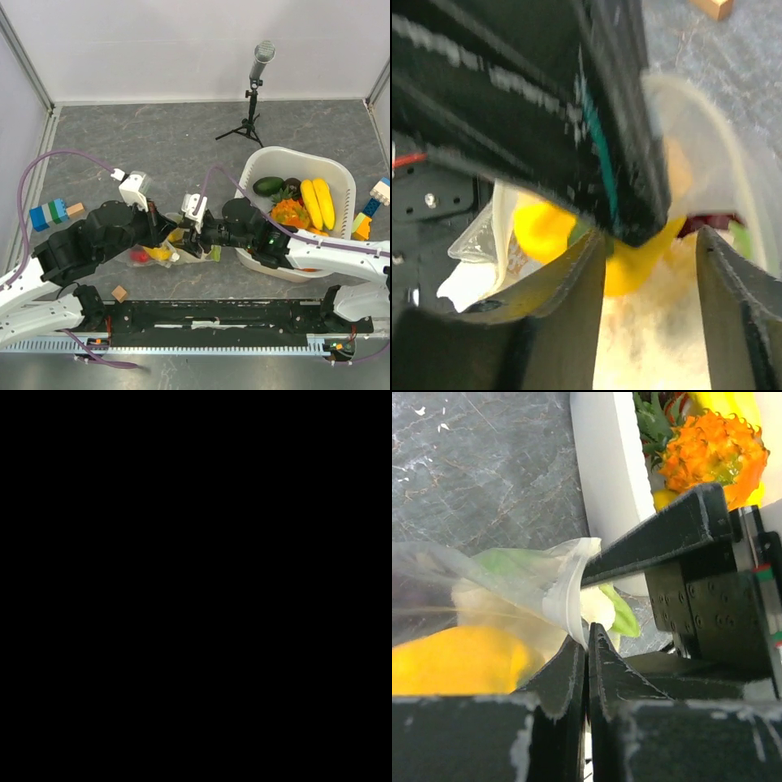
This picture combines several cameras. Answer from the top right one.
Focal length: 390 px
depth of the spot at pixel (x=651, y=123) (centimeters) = 8.0
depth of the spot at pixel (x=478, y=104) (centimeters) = 7.7
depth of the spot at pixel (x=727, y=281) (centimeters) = 8.6
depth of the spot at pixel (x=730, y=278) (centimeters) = 8.7
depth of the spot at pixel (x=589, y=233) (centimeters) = 13.3
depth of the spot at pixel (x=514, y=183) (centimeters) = 8.8
